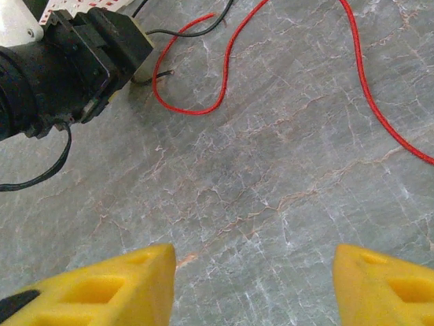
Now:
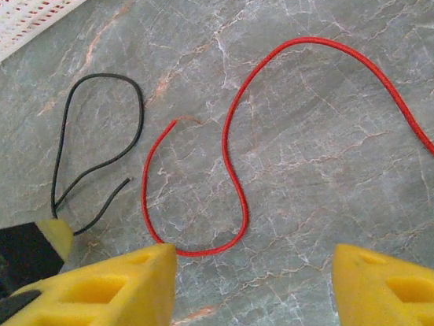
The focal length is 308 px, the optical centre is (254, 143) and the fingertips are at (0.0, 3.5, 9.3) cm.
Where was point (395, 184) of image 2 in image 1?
[330, 135]
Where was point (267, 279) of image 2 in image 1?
[237, 224]
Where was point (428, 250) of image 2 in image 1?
[354, 182]
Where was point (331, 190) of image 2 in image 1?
[284, 145]
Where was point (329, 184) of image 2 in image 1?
[283, 141]
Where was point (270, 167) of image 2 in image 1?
[240, 134]
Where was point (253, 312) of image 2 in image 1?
[226, 252]
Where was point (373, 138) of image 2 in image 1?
[314, 101]
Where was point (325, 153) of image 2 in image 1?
[280, 118]
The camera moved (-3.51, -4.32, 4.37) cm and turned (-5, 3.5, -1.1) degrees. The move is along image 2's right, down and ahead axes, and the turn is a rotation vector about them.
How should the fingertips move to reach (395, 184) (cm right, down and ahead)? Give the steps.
In image 1: (330, 135)
Lens distortion: small
With the camera's turn undone = (330, 135) rotated by (5, -3.5, 1.1) degrees = (311, 110)
Disparity in x = 311 - 395 = -84 px
Pixels from centre = 311 - 254 = 57 px
Depth = (focal length × move right - pixels from centre × move ahead) / disparity = (308 × (-3.51) - 57 × 4.37) / (-84) = (-1081.08 - 249.09) / (-84) = -1330.17 / (-84) = 15.8 cm
Right of the camera = (x - centre x) × depth / focal length = (395 - 254) × 15.8 / 308 = 7.2 cm
Down from the camera = (y - centre y) × depth / focal length = (184 - 143) × 15.8 / 308 = 2.1 cm
Offset = (right, down, depth) - fingertips = (7.2, 2.1, 15.8) - (0.0, 3.5, 9.3) = (7.2, -1.4, 6.5) cm
Between the fingers? no
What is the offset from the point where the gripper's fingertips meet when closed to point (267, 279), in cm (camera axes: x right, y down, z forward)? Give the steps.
In image 1: (237, 224)
Lens distortion: small
With the camera's turn undone = (237, 224) rotated by (5, -3.5, 1.1) degrees = (217, 196)
Disparity in y = 196 - 279 = -83 px
Pixels from centre = 196 - 143 = 53 px
Depth = (focal length × move down - pixels from centre × move ahead) / disparity = (308 × (-4.32) - 53 × 4.37) / (-83) = (-1330.56 - 231.61) / (-83) = -1562.17 / (-83) = 18.8 cm
Right of the camera = (x - centre x) × depth / focal length = (267 - 254) × 18.8 / 308 = 0.8 cm
Down from the camera = (y - centre y) × depth / focal length = (279 - 143) × 18.8 / 308 = 8.3 cm
Offset = (right, down, depth) - fingertips = (0.8, 8.3, 18.8) - (0.0, 3.5, 9.3) = (0.8, 4.8, 9.5) cm
Between the fingers? no
